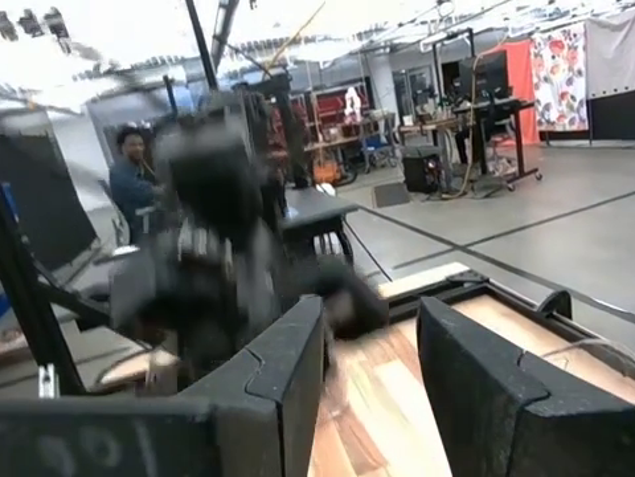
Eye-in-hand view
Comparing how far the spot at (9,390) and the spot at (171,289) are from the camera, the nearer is the spot at (171,289).
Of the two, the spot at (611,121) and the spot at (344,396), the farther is the spot at (611,121).
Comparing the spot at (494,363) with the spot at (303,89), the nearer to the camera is the spot at (494,363).
